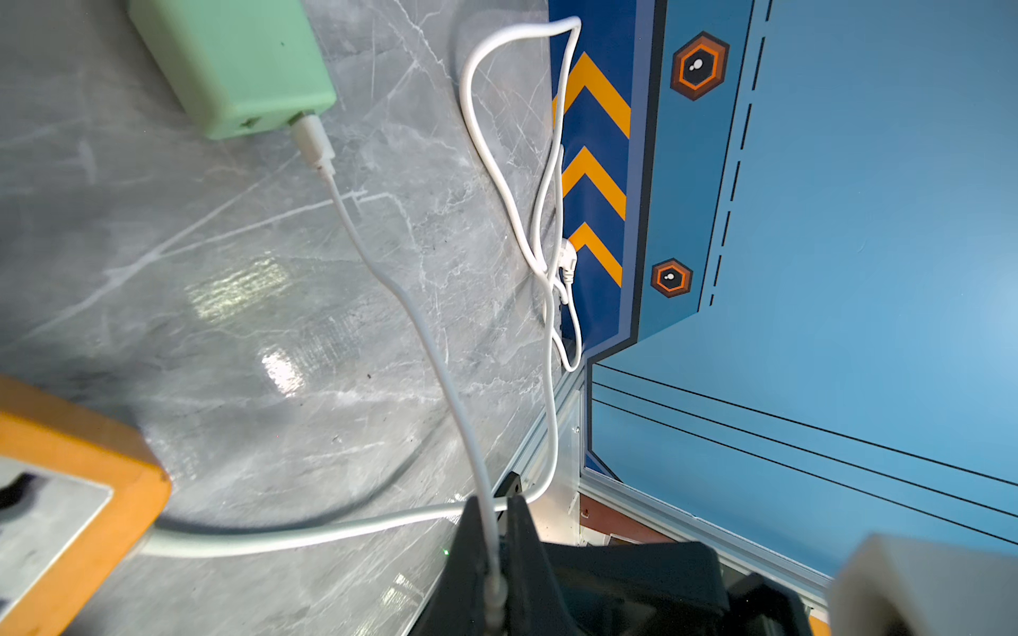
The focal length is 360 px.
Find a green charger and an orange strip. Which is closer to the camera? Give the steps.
Green charger: at (235, 51), depth ≈ 10.2 cm
Orange strip: at (585, 239), depth ≈ 45.8 cm
Compare the depths: 10.2 < 45.8
Closer to the camera: green charger
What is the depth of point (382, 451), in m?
0.222
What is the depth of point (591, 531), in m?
0.744
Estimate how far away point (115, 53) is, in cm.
10.3
